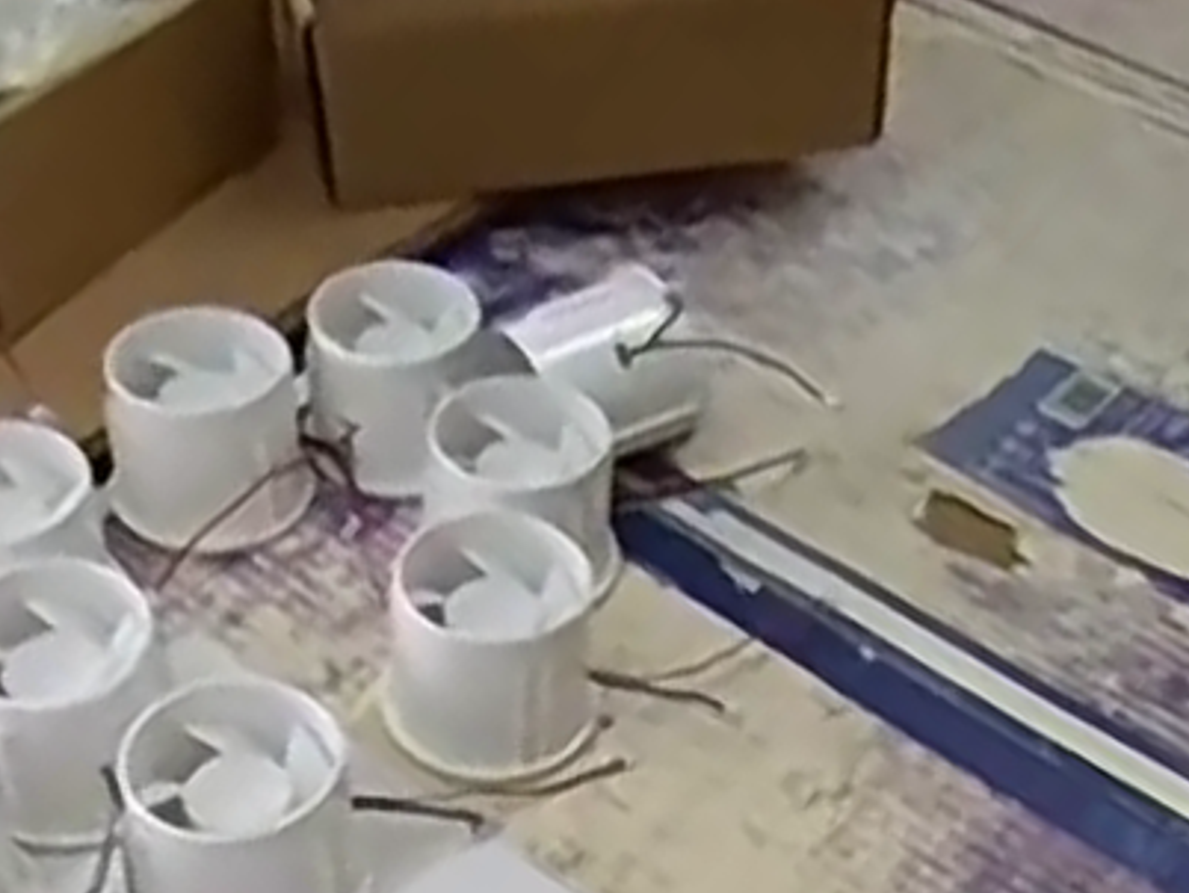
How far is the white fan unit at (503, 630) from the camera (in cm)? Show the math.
Opposite edges: (485, 509), (485, 785)
True size ≈ 7.4 cm
Apparent size = 785 − 509 = 276 px
Focal length ≈ 1900 px
Distance = focal length × true size ÷ apparent size = 1900 × 7.4 ÷ 276 = 50.9 cm
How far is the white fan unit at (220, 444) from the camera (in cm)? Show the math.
Opposite edges: (207, 304), (207, 552)
True size ≈ 7.3 cm
Apparent size = 552 − 304 = 248 px
Distance = focal length × true size ÷ apparent size = 1900 × 7.3 ÷ 248 = 55.9 cm
